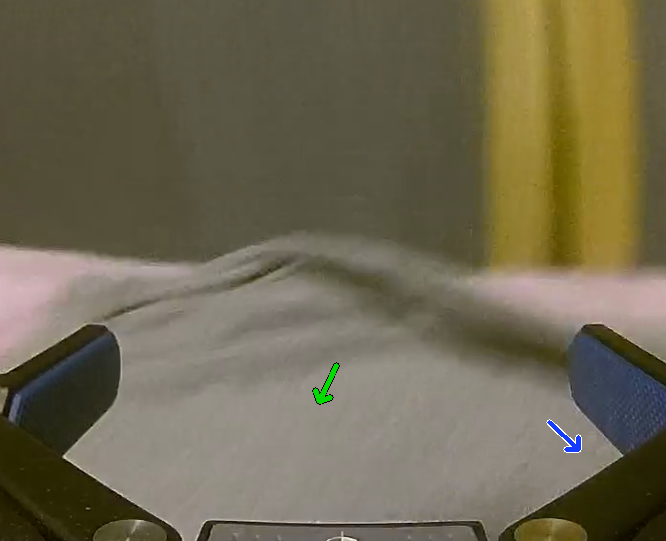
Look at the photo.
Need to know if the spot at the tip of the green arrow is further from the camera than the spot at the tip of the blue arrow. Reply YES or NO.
YES

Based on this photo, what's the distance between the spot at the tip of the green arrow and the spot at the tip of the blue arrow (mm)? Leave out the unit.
119

